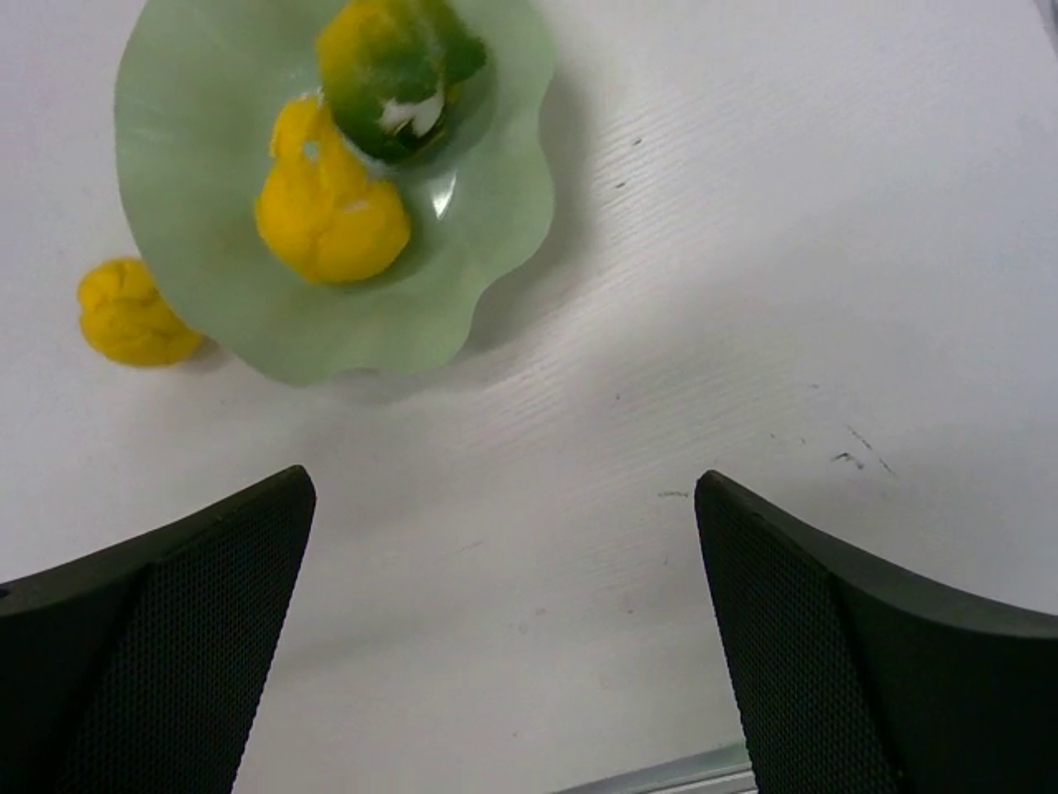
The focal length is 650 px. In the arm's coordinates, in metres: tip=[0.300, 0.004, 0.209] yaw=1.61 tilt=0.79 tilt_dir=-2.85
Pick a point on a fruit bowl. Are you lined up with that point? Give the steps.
Fruit bowl: pixel (207, 75)
Where the gripper would land if lowered vertically: (607, 393)
Offset right in the image ≈ -0.196 m
Offset up in the image ≈ 0.157 m
Image right, in the arm's axes = (cos(yaw), sin(yaw)) = (cos(1.61), sin(1.61)) = (-0.039, 0.999)
Image up, in the arm's axes = (-sin(yaw), cos(yaw)) = (-0.999, -0.039)
Move = offset right · image right + offset up · image up = -0.196 · (-0.039, 0.999) + 0.157 · (-0.999, -0.039) = (-0.149, -0.202) m
New position = tip + move = (0.300, 0.004) + (-0.149, -0.202) = (0.151, -0.198) m
Length of the move = √((-0.149)² + (-0.202)²) = 0.251 m
Lined up (within 0.02 m)? 0.251 ≥ 0.02, so no
